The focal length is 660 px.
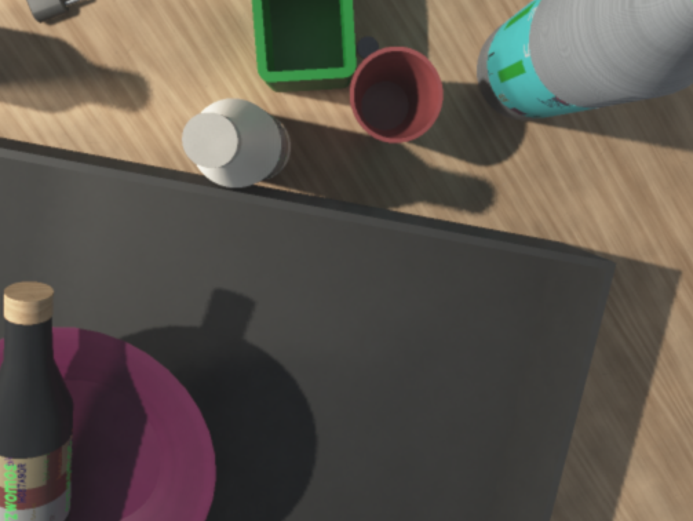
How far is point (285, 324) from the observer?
609mm

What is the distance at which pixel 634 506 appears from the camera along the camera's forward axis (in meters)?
0.649

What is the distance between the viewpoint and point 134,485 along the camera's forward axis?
1.785 feet

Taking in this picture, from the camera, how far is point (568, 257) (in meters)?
0.486

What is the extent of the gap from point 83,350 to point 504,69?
15.27 inches

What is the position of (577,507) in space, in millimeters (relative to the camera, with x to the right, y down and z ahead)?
(231, 246, 648)

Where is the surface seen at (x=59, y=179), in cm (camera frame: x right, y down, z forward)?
(-25.4, -7.1, 58.3)

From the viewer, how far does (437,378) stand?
62.0 centimetres

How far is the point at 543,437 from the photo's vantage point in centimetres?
54.7

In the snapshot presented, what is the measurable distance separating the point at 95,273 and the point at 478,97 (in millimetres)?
380

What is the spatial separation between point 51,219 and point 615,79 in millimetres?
476

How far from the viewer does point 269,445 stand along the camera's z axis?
62.7 centimetres

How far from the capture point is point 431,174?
0.593 metres

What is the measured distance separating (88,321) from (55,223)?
9.3 centimetres

